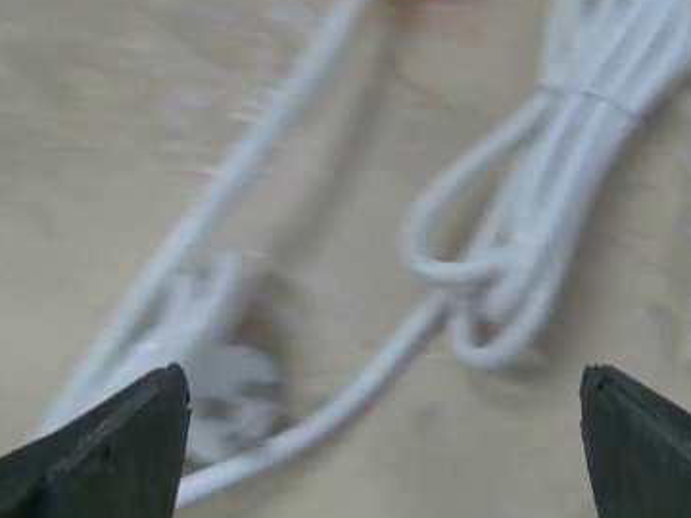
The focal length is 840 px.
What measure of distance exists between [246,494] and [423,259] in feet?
0.300

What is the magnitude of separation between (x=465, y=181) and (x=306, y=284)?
0.205ft

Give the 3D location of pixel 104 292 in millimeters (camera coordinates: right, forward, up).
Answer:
(-80, 283, -11)

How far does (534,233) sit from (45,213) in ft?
0.555

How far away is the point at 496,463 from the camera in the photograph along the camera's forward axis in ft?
0.820

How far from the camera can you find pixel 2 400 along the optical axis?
28.0 centimetres

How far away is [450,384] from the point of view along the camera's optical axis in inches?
10.16

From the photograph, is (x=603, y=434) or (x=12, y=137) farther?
(x=12, y=137)

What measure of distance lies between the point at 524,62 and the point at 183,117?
12.0cm

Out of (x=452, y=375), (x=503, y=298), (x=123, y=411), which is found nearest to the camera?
(x=123, y=411)

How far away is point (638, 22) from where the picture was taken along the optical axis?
246mm

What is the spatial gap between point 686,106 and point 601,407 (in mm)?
167

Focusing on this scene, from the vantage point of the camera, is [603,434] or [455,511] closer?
[603,434]

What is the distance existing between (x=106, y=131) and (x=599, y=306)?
0.179m

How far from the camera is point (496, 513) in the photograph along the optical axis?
0.809 ft

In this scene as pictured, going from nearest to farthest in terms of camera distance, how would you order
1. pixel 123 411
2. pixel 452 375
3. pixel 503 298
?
pixel 123 411 → pixel 503 298 → pixel 452 375

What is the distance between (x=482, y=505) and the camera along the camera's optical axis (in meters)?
0.248

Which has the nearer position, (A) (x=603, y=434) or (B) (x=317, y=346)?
(A) (x=603, y=434)

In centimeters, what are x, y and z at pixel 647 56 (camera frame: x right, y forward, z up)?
(9.1, 24.5, 6.1)

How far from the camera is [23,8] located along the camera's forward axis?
0.316 metres

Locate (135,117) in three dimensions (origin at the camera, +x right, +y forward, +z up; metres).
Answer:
(-0.074, 0.298, 0.050)

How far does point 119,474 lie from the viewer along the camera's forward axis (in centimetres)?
11.3

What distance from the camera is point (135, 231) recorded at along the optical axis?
287mm
